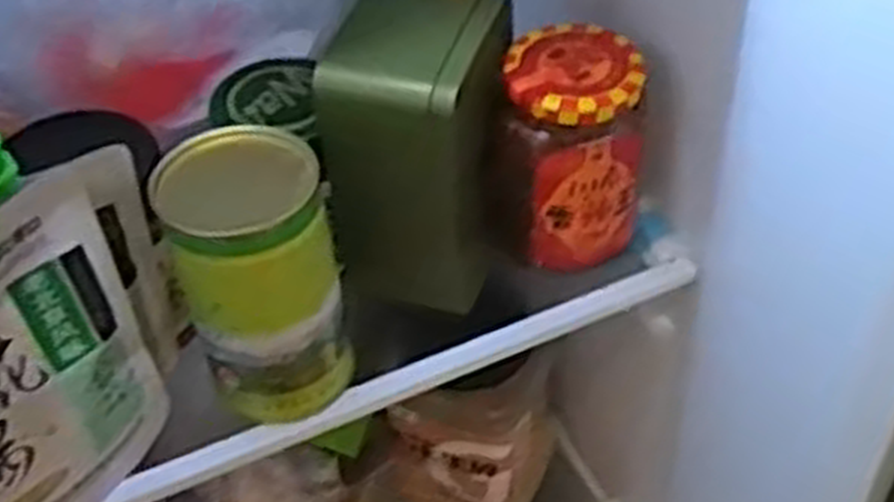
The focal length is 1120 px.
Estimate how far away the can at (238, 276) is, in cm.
48.5
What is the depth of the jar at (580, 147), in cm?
54.6
